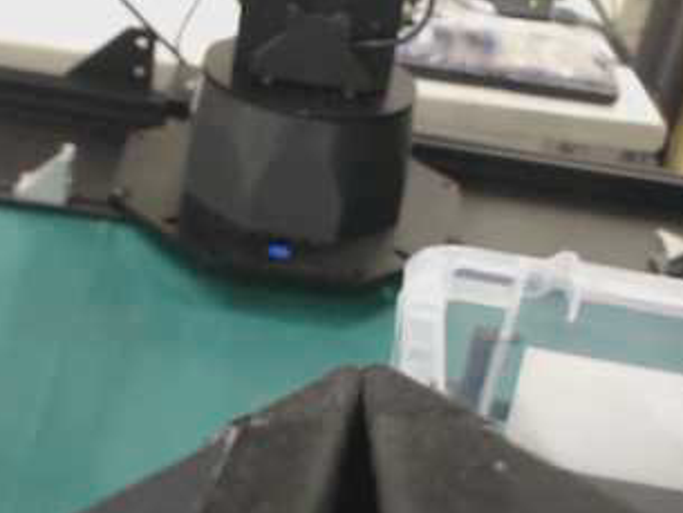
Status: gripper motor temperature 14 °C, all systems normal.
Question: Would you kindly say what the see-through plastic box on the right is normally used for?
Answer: It is normally used for storing or carrying things.

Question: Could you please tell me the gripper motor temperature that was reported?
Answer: It is 14 °C.

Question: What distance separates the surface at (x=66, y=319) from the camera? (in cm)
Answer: Looks like 73.1 cm.

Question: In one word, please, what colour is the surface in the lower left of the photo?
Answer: Green

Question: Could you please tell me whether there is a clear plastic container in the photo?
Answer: Yes, there is a clear plastic container on the right.

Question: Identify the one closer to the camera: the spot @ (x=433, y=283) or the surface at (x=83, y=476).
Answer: The nearer one is the spot @ (x=433, y=283).

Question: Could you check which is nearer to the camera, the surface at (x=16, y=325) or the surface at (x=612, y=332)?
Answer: I'd say the surface at (x=612, y=332).

